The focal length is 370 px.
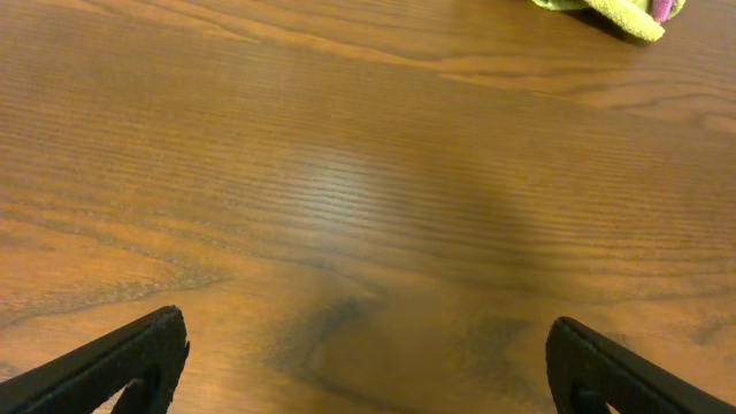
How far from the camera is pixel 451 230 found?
0.709ft

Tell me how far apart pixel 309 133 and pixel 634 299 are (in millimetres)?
214

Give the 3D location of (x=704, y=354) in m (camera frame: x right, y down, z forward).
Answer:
(0.183, 0.081, 0.200)

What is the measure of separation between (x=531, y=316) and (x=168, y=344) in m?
0.18

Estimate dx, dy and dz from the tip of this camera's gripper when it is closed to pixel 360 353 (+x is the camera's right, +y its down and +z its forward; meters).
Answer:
(-0.002, 0.035, 0.081)

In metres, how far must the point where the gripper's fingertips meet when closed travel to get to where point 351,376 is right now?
0.09

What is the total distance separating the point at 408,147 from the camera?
0.797 ft

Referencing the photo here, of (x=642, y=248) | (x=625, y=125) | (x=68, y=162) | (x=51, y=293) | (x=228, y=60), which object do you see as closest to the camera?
(x=51, y=293)

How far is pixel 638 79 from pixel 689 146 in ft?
0.24

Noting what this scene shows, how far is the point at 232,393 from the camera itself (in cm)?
16.0

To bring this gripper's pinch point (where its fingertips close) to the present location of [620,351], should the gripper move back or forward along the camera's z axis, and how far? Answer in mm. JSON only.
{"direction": "back", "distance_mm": 22}

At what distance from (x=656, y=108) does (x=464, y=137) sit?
0.583 ft

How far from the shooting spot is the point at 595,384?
0.07m

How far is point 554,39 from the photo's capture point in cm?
32.8

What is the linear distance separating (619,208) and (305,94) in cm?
22.1

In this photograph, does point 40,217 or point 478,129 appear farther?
point 478,129

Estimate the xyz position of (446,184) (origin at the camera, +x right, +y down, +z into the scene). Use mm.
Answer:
(51, -13, 232)

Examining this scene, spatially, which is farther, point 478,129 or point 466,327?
point 478,129

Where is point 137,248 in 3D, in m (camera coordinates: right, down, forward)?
(-0.114, 0.022, 0.186)

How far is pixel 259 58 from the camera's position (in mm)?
265

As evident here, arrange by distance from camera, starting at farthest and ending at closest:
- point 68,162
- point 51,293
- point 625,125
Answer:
1. point 625,125
2. point 68,162
3. point 51,293

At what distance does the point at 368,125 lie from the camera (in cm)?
24.7

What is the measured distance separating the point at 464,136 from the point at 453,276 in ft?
0.34

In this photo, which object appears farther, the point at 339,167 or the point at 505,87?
the point at 505,87

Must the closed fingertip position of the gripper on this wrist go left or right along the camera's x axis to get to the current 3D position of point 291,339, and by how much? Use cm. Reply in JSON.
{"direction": "left", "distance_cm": 3.4}

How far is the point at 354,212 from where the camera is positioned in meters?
0.21

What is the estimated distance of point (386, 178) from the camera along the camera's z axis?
0.747ft
